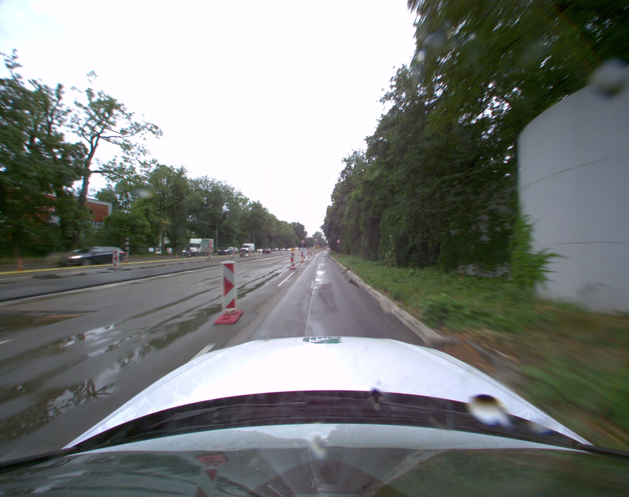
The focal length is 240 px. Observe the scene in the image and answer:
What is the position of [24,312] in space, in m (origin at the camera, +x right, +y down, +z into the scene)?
(-7.20, 1.59, 5.75)

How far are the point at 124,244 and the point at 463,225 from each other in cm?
3450

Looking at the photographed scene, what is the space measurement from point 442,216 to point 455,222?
2.76 m

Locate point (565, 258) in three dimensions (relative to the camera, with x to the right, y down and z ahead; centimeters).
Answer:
(516, 24, 493)

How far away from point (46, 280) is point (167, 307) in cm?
915

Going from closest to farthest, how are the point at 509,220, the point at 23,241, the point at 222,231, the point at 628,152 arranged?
the point at 628,152 < the point at 509,220 < the point at 23,241 < the point at 222,231

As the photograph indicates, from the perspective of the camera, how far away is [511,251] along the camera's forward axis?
22.4 ft

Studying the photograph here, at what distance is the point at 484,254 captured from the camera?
11.0 metres

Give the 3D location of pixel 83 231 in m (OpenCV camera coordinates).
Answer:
(-24.79, -1.64, 24.82)

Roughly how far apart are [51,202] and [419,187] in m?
28.1

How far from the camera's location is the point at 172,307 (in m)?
6.11

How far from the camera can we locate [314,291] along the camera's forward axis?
8330 millimetres

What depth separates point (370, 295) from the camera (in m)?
7.46

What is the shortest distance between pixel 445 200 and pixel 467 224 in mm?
1618

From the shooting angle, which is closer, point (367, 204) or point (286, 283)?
point (286, 283)

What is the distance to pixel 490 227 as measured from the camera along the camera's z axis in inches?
426

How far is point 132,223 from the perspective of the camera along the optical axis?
1143 inches

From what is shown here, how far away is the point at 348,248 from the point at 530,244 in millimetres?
35120

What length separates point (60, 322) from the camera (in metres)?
4.89

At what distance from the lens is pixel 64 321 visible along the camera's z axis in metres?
4.93

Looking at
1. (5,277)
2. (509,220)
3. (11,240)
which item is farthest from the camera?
(11,240)

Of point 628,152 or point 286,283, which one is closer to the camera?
point 628,152

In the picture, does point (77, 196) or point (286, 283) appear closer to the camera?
point (286, 283)
